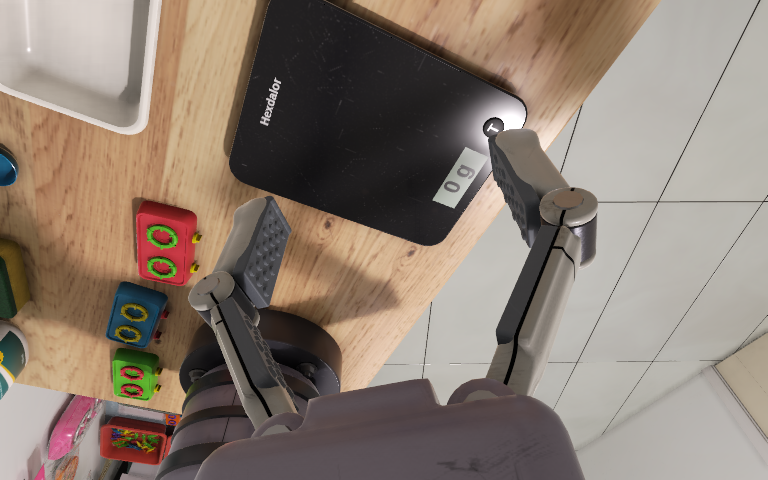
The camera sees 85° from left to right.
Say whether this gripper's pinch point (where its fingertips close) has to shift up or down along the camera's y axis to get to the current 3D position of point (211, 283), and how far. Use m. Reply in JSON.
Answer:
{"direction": "down", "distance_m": 0.023}

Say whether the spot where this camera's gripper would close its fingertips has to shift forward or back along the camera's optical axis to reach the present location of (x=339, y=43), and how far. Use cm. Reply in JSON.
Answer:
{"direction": "forward", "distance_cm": 18.1}

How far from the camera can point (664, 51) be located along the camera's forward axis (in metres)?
1.101

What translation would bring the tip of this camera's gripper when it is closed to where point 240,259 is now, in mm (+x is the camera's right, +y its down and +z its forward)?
(-39, 17, -15)

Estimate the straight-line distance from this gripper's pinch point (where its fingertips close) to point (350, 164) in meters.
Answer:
0.252

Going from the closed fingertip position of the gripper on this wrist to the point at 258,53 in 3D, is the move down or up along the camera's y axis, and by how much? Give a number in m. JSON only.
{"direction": "up", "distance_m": 0.127}

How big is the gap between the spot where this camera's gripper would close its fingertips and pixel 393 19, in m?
0.244

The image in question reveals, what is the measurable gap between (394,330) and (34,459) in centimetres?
111.5

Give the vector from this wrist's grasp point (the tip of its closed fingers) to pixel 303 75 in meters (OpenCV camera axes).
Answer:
(-0.062, -0.115, 0.195)

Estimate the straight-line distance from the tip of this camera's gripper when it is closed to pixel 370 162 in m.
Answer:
0.250

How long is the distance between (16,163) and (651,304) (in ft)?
6.534

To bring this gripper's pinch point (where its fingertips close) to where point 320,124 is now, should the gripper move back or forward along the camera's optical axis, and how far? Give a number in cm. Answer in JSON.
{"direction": "forward", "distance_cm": 22.0}

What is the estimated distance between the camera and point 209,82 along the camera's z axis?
0.343 m

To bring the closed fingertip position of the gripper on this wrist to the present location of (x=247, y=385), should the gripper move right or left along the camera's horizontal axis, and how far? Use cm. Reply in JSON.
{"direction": "left", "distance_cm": 2.6}

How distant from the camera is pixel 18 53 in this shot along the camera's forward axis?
0.318 m

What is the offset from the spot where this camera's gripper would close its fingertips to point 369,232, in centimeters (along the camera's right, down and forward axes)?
(-1.5, 0.4, 31.6)

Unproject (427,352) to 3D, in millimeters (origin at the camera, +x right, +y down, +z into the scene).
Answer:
(196, 508, 1896)

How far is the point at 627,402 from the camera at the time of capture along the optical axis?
2.205 metres

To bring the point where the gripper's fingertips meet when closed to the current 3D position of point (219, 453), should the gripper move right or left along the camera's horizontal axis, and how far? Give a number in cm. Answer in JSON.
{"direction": "left", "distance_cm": 2.4}

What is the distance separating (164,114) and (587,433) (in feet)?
8.996
